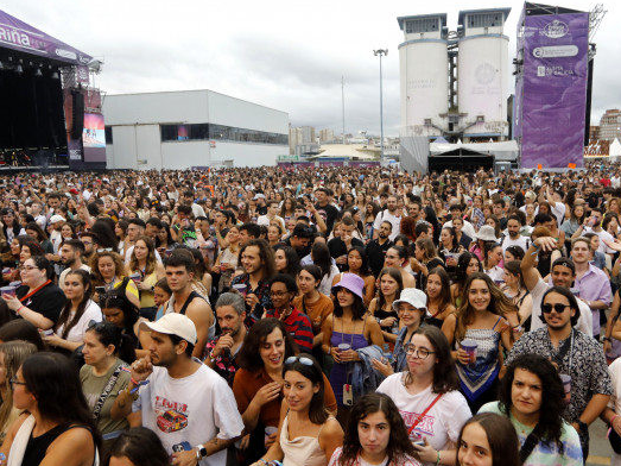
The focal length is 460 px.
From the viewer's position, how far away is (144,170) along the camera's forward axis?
43767 mm

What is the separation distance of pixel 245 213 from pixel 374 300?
6.45 meters

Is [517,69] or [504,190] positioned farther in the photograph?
[517,69]

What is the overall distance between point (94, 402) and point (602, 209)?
10.6m

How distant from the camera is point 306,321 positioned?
3.82 meters

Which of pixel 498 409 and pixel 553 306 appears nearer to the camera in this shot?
pixel 498 409

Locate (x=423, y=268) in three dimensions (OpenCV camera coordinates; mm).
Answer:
(1361, 420, 5509)

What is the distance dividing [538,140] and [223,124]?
30.5 meters

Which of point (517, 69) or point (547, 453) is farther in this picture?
point (517, 69)

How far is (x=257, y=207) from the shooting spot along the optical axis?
11.8 m

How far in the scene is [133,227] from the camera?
21.7 feet

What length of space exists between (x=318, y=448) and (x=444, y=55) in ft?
187

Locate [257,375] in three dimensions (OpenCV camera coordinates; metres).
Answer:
(-0.35, 0.96, 3.15)

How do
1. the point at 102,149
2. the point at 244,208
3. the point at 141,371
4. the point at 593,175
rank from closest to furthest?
1. the point at 141,371
2. the point at 244,208
3. the point at 593,175
4. the point at 102,149

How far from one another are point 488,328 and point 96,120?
3696 cm

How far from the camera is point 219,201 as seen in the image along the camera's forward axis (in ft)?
48.6

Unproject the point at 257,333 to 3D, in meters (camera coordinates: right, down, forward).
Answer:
(-0.35, 0.66, 3.09)

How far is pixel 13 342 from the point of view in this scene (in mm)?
2901

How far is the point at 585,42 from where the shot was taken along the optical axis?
1163 inches

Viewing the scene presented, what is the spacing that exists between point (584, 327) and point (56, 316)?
176 inches

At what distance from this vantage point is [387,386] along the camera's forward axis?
113 inches

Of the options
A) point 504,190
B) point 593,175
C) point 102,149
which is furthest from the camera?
point 102,149

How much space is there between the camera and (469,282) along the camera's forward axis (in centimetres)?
357
